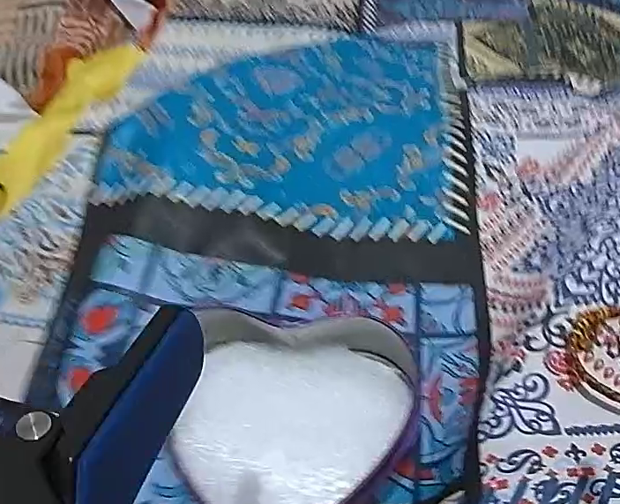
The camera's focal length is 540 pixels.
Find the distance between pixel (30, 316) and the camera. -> 11.1 in
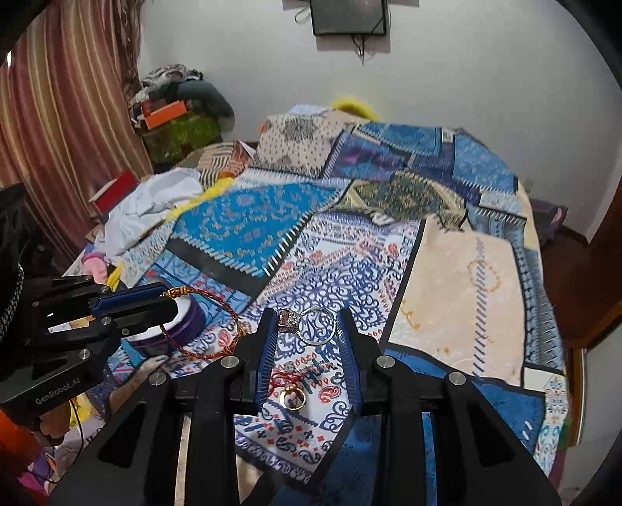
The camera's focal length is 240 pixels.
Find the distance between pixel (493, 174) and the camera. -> 18.4 in
